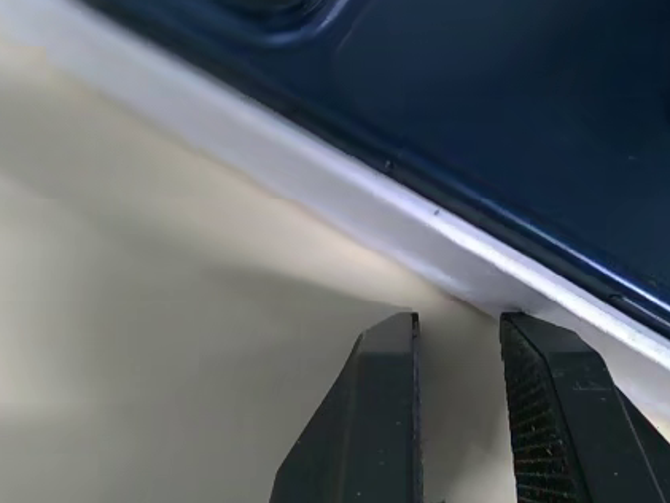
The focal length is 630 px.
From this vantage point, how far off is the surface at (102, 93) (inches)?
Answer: 4.2 in.
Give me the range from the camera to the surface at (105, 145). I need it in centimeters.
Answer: 10.7 cm.
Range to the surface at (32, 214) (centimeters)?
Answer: 10.2 cm.
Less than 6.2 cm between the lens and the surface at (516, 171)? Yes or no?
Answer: No.
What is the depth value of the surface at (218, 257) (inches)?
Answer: 4.0 in.
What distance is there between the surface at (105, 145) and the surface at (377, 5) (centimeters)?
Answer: 5.0 cm.
